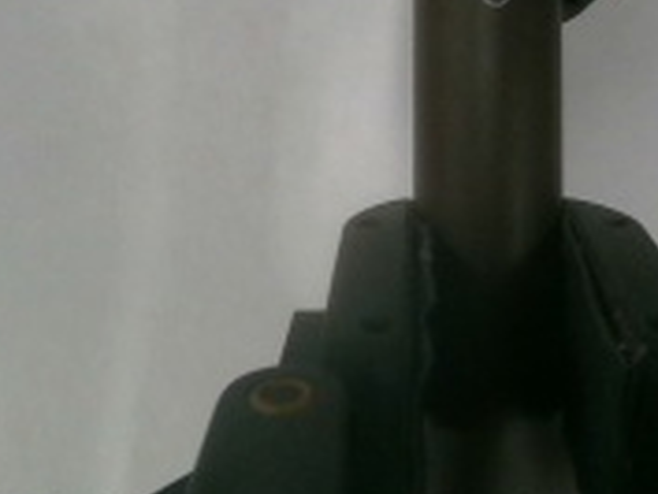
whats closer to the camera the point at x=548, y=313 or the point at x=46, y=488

It's the point at x=548, y=313.

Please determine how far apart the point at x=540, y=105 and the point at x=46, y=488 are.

134 millimetres or so.

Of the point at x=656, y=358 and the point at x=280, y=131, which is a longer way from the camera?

The point at x=280, y=131 sits farther back.

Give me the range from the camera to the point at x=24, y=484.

It's about 170 millimetres away.

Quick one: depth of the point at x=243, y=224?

The point at x=243, y=224 sits about 168 millimetres away.

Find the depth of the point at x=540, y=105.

It's roughly 81 millimetres from the lens.

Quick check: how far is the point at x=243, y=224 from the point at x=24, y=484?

~68 millimetres

